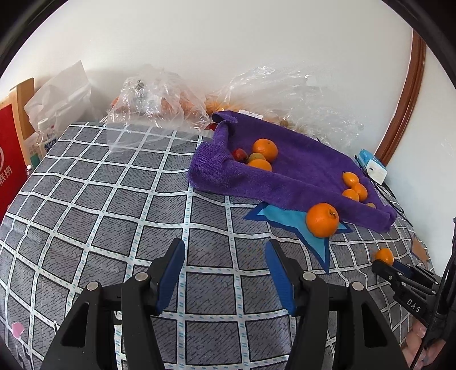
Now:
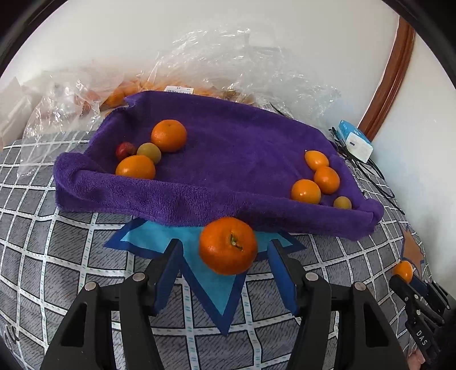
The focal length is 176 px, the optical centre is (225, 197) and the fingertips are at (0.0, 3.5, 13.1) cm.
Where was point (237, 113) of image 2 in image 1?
[295, 140]
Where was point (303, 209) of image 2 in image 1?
[355, 205]
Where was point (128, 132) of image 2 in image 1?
[228, 143]
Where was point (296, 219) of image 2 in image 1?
[350, 210]
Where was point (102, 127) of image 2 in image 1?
[218, 132]
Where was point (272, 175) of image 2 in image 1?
[328, 187]
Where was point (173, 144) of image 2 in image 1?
[270, 157]
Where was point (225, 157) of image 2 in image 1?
[298, 172]
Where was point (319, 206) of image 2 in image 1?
[362, 204]
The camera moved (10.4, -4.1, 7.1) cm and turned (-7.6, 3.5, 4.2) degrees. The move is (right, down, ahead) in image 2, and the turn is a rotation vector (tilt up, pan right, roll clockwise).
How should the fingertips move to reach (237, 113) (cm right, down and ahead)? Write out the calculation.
Match in image 1: (295, 140)
Lens distortion: too large to triangulate
Estimated depth ~ 26.5 cm
Right of the camera ~ 1.9 cm
Down from the camera ~ -14.0 cm
Offset = (right, down, depth) - fingertips = (1.9, -14.0, 26.5) - (0.0, 3.5, 13.1) = (1.9, -17.5, 13.4) cm
Between the fingers? no
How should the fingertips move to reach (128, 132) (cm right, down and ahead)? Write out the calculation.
Match in image 1: (228, 143)
Lens distortion: too large to triangulate
Estimated depth ~ 18.1 cm
Right of the camera ~ -11.9 cm
Down from the camera ~ -8.0 cm
Offset = (right, down, depth) - fingertips = (-11.9, -8.0, 18.1) - (0.0, 3.5, 13.1) = (-11.9, -11.5, 5.0) cm
Between the fingers? no
